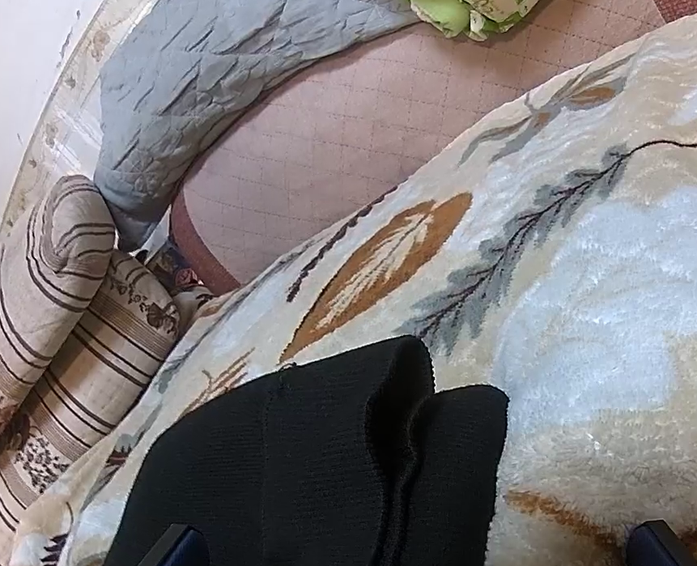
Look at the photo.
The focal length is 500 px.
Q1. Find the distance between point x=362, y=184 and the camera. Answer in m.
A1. In camera coordinates, point x=362, y=184 has a depth of 0.567 m.

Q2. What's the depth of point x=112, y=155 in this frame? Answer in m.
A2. In camera coordinates, point x=112, y=155 has a depth of 0.694 m.

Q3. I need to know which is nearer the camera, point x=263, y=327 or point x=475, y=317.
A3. Between point x=475, y=317 and point x=263, y=327, the nearer to the camera turns out to be point x=475, y=317.

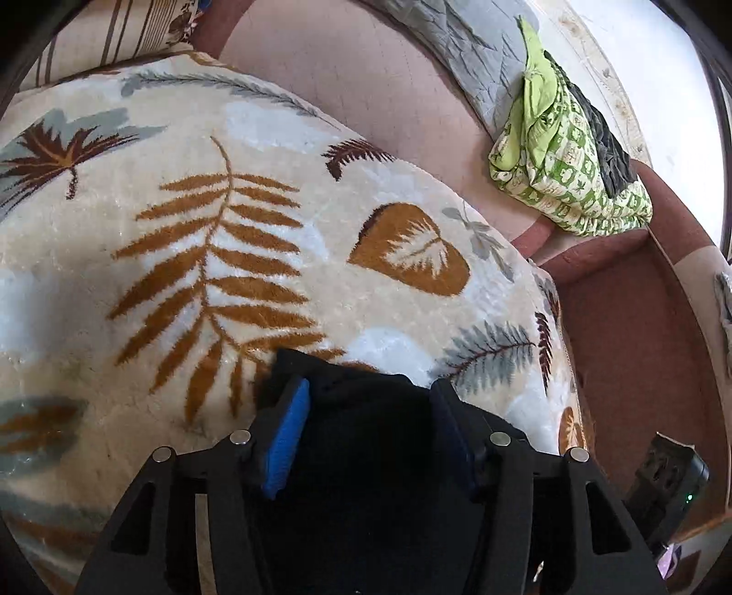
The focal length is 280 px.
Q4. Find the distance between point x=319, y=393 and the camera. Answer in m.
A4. In camera coordinates, point x=319, y=393 has a depth of 0.118 m.

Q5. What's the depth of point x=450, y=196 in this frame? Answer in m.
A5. In camera coordinates, point x=450, y=196 has a depth of 0.394 m.

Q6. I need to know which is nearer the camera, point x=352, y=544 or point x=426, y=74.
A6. Between point x=426, y=74 and point x=352, y=544, the nearer to the camera turns out to be point x=352, y=544.

